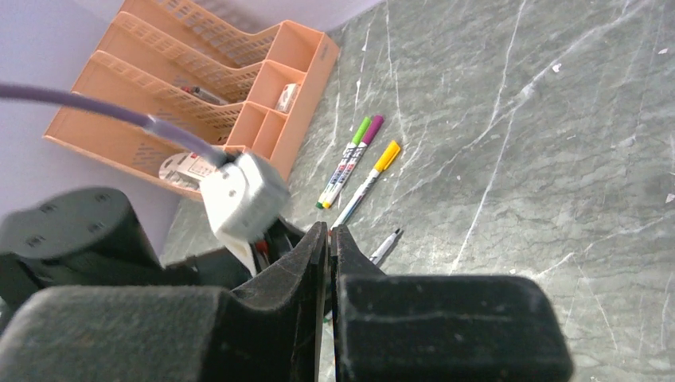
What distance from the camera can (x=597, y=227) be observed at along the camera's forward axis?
262 mm

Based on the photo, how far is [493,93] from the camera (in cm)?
37.0

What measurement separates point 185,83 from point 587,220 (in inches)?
28.75

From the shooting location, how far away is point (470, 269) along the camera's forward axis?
1.022ft

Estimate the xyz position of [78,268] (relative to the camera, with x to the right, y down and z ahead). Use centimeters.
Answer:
(-13.9, 4.1, 17.9)

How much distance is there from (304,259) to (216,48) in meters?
0.761

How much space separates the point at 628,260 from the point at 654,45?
0.187 m

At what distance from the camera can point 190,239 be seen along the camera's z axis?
0.686m

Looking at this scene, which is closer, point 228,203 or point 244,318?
point 244,318

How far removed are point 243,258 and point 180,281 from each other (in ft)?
0.194

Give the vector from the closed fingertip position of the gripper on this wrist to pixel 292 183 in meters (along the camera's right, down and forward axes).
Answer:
(-0.074, -0.028, 0.391)

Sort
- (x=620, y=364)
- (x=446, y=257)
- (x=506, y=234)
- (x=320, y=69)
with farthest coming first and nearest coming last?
(x=320, y=69), (x=446, y=257), (x=506, y=234), (x=620, y=364)

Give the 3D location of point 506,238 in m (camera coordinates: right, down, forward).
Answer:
(0.143, 0.043, 0.302)

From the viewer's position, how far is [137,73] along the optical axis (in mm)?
605

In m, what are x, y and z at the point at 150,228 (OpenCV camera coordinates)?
(-0.426, 0.087, 0.758)

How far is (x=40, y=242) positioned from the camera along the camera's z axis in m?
0.177

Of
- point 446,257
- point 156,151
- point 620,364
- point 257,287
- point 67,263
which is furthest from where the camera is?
point 156,151

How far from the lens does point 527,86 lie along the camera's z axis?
0.348m

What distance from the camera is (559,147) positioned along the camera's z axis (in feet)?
0.996

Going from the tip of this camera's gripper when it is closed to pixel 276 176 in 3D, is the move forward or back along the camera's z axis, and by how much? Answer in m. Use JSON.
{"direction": "forward", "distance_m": 0.071}

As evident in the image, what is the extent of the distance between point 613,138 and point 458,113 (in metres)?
0.150

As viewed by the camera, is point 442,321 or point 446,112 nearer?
point 442,321

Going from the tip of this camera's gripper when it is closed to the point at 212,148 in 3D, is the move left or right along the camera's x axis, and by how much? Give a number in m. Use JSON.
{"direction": "left", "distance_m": 0.078}

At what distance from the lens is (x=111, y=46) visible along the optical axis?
2.062ft

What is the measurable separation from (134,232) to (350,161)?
29.8 centimetres

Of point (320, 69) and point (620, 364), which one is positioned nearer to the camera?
point (620, 364)

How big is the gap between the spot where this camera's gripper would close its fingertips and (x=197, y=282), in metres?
0.149
